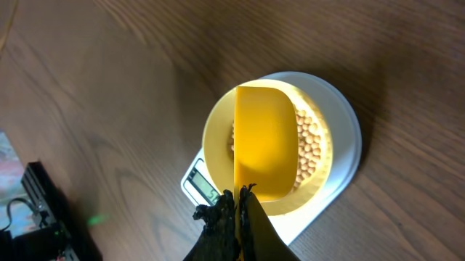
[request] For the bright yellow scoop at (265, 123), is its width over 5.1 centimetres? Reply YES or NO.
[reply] NO.
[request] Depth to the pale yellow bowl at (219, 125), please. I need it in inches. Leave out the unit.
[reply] 9.5
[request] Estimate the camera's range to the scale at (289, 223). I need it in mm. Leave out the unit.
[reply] 252
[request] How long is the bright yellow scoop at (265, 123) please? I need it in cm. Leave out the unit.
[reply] 5.8
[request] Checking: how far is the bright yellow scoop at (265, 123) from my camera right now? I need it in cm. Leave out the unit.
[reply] 11.9
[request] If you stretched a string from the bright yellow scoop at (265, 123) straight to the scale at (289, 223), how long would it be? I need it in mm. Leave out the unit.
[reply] 176
